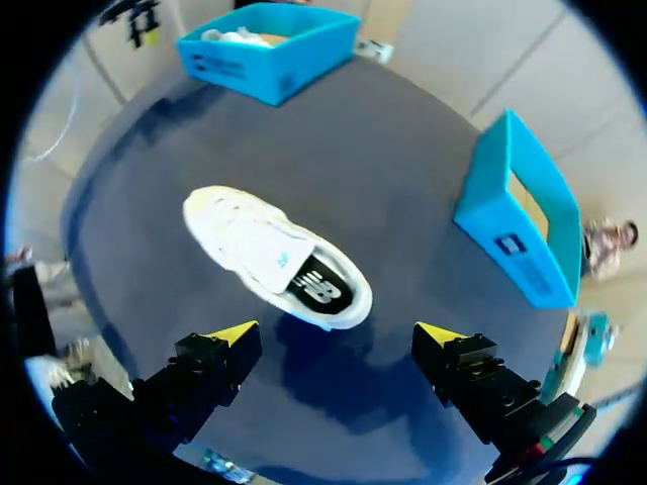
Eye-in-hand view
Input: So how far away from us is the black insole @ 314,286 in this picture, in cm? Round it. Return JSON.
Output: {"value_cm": 26}
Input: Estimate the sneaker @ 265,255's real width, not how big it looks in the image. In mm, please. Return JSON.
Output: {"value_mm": 85}
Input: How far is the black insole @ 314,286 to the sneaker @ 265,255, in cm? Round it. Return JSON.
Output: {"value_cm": 8}
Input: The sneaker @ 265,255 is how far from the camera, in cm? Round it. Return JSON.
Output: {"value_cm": 21}
